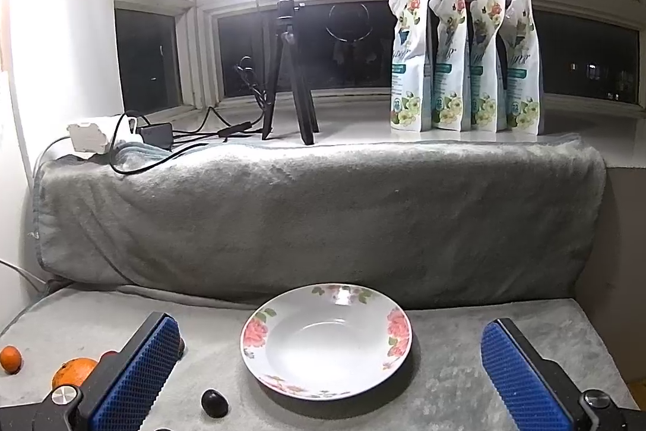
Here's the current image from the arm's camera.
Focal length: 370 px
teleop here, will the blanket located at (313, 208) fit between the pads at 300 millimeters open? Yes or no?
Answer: yes
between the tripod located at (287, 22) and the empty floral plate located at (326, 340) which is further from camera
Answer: the tripod
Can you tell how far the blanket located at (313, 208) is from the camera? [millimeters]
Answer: about 408 millimeters
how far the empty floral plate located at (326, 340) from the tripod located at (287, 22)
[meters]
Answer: about 0.418 meters
